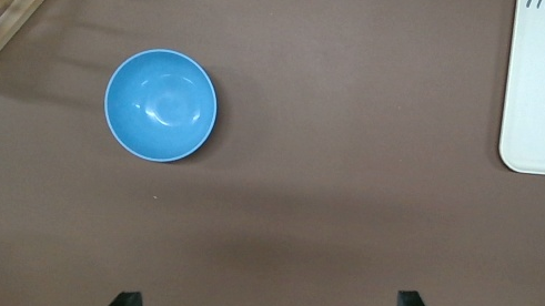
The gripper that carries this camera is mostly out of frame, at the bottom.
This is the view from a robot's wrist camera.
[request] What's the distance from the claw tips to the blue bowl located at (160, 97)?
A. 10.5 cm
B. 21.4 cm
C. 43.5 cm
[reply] C.
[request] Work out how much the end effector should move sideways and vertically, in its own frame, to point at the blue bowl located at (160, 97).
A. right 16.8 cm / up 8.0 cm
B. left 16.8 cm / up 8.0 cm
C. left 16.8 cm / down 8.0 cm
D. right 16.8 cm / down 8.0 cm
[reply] B.
